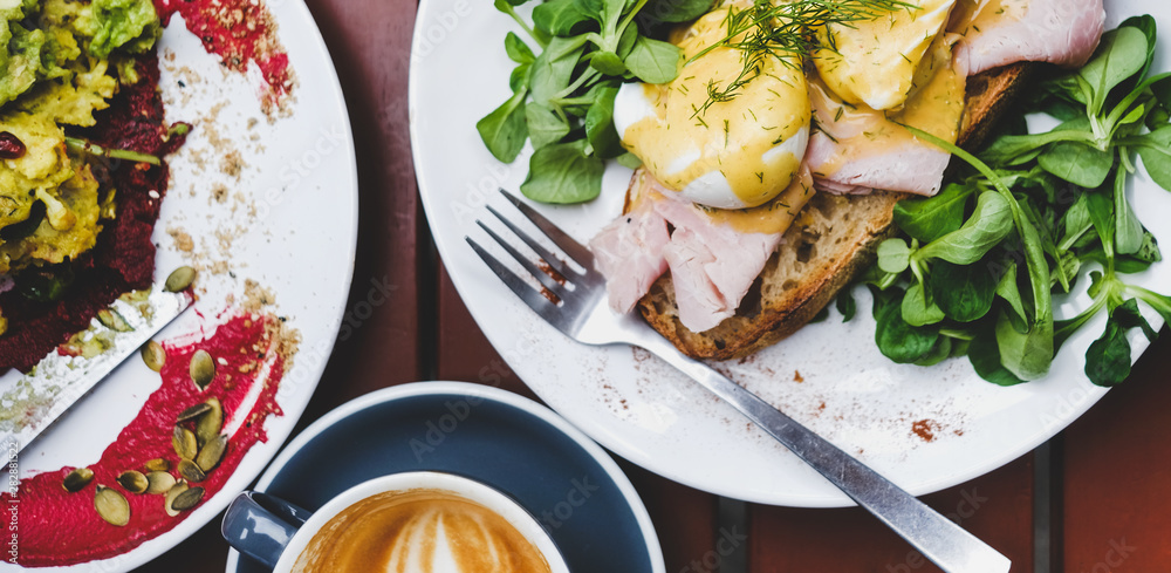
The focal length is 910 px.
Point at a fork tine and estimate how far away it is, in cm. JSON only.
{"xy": [527, 264], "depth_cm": 28.5}
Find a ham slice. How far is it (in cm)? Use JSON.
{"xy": [685, 253], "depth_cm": 27.7}
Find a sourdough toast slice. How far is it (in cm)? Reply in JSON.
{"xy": [820, 246], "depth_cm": 28.5}
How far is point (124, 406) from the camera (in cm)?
30.6
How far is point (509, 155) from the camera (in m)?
0.286
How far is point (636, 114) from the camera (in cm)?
26.7
